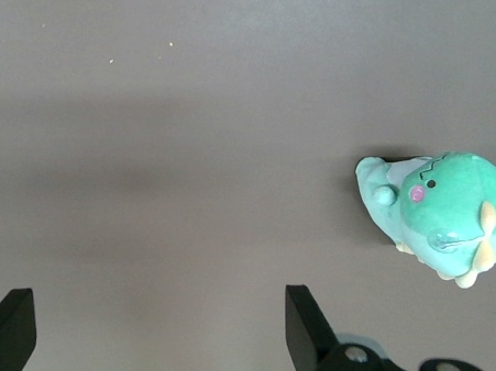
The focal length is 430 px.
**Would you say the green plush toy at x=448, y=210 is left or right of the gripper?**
Right.

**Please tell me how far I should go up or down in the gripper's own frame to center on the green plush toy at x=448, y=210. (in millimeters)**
Down: 34 mm.

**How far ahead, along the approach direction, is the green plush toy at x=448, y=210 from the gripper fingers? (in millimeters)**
Around 230 mm.

